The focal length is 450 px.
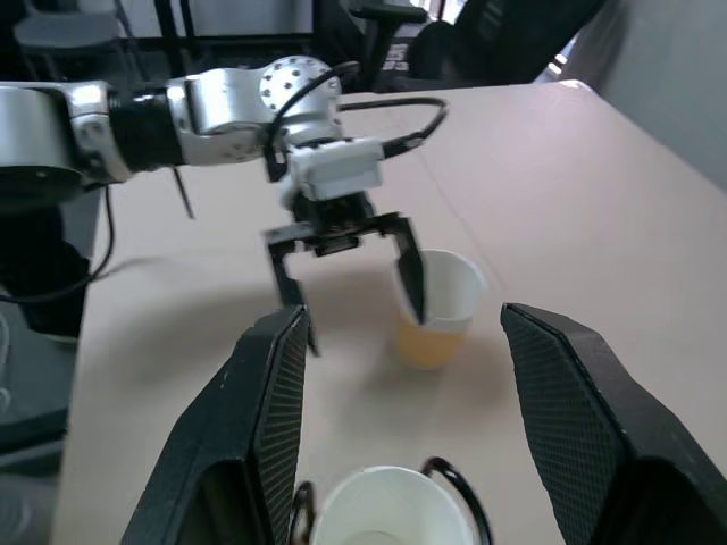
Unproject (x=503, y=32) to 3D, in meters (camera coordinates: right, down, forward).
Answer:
(0.351, -0.579, 1.067)

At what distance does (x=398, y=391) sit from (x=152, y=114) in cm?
27.5

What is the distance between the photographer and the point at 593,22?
1058 mm

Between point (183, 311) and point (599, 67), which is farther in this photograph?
point (599, 67)

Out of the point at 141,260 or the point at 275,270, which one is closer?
the point at 275,270

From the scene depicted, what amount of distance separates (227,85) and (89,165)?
0.109 m

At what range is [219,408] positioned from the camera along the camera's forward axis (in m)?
0.066

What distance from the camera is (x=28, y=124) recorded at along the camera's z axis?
26.7 cm

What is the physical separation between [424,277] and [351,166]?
0.331 ft

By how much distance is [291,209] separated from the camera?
0.316 metres

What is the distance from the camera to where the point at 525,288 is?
1.495ft

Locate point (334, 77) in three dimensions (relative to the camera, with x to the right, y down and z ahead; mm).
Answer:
(-16, -133, 305)

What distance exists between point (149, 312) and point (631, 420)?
40.7 centimetres

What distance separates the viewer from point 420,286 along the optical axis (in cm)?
31.5

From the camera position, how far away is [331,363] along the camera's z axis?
0.378 metres

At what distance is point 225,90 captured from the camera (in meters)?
0.301

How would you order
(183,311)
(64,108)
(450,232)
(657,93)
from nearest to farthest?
(64,108)
(183,311)
(450,232)
(657,93)

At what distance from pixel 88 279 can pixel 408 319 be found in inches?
12.03

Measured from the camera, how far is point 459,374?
382mm

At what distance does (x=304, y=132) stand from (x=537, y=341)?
0.252m

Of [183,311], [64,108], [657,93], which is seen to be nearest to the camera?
[64,108]

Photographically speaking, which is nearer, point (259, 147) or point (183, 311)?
point (259, 147)

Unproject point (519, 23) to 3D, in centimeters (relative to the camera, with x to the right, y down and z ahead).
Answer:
(37.3, -57.6, 102.3)
